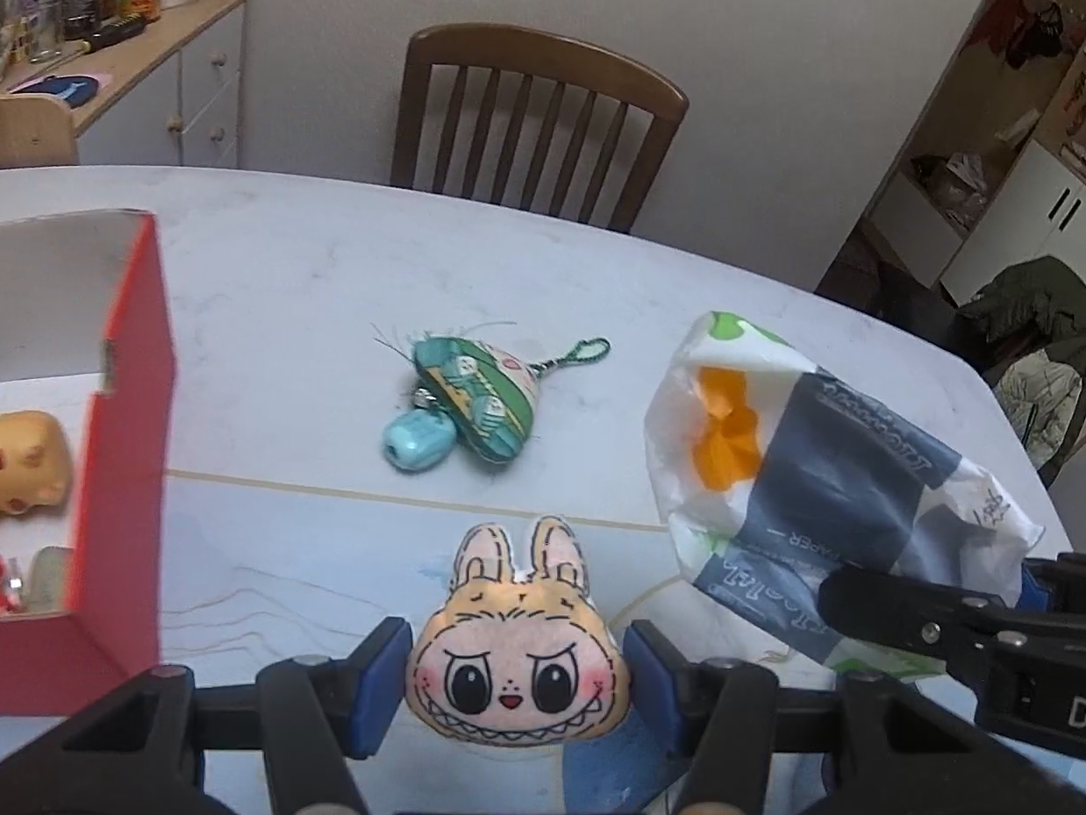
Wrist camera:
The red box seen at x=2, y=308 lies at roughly 259 millimetres from the camera.
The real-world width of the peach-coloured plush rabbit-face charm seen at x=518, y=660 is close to 42 millimetres.
